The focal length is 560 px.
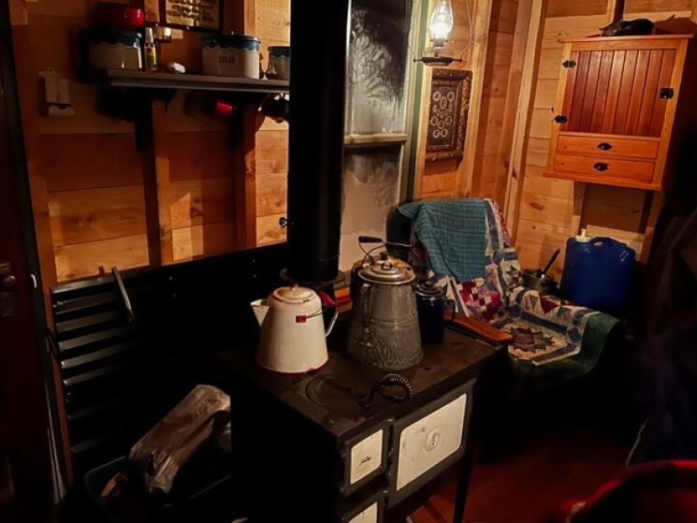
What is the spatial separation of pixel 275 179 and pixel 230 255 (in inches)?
13.8

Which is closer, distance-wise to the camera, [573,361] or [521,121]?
[573,361]

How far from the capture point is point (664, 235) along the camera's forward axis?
2646 millimetres

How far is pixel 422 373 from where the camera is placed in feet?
5.05

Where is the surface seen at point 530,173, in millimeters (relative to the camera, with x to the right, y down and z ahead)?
(1025, -497, 3172)

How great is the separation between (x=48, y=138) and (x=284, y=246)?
85 centimetres

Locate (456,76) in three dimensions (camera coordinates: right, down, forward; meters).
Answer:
(0.52, -0.89, 2.70)

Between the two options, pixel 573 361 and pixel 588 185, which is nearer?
pixel 573 361

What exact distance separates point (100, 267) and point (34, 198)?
0.99 feet

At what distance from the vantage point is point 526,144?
313 centimetres

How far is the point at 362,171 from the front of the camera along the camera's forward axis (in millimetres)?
2449

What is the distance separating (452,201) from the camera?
2699 millimetres

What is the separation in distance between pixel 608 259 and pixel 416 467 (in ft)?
5.42

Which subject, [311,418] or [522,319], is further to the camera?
[522,319]

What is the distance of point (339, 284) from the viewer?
241 cm

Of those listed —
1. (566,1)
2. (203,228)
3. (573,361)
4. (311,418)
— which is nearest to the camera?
(311,418)

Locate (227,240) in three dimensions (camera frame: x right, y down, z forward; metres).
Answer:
(-0.45, -0.08, 2.08)

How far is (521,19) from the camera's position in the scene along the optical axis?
296cm

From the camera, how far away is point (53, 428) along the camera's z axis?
177 centimetres

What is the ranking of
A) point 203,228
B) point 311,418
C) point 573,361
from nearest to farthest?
point 311,418
point 203,228
point 573,361

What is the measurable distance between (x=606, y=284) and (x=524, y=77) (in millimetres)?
1191

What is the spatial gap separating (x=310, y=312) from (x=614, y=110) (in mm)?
1867

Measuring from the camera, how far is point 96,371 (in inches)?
68.7
